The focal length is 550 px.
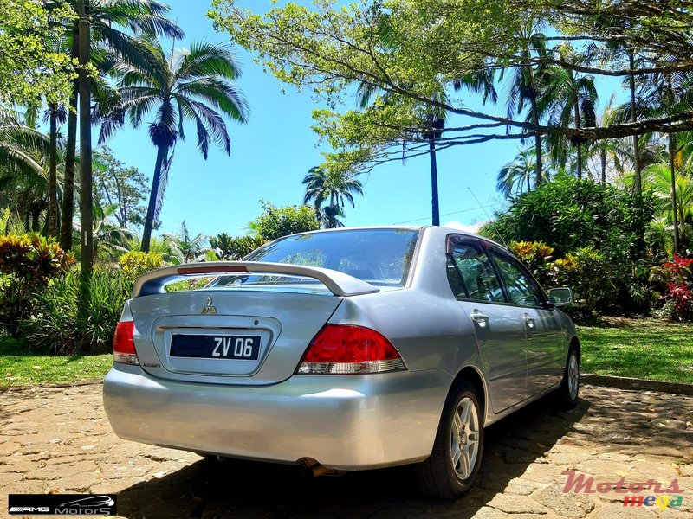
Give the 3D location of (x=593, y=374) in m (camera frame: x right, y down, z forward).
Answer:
(2.97, 1.39, 6.61)

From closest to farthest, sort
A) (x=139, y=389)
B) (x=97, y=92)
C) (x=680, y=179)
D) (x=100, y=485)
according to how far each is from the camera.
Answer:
(x=139, y=389)
(x=100, y=485)
(x=97, y=92)
(x=680, y=179)

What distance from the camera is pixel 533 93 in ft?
97.5

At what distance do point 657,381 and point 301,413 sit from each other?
17.4ft

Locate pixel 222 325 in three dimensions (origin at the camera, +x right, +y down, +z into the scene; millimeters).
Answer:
(-609, 325, 2697)

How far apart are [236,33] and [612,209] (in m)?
11.2

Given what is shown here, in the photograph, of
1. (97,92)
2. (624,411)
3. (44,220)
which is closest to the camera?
(624,411)

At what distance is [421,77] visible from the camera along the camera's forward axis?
9.41 m

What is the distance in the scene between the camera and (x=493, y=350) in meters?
3.37

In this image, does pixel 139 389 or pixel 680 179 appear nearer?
pixel 139 389

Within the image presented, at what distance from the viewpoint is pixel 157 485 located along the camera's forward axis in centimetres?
333

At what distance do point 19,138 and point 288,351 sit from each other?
82.9 feet

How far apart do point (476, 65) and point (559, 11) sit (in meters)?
1.53

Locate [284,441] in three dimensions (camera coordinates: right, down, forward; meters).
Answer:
(-0.27, 0.80, 2.42)

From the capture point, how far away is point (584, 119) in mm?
30875

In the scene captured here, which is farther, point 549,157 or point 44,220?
point 549,157

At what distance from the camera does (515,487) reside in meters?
3.27

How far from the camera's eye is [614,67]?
12320mm

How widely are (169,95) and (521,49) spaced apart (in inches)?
738

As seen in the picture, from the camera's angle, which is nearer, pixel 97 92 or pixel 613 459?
pixel 613 459

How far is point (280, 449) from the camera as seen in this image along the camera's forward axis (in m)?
2.44

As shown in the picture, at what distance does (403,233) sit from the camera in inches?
141

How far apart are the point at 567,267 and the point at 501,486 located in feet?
34.9
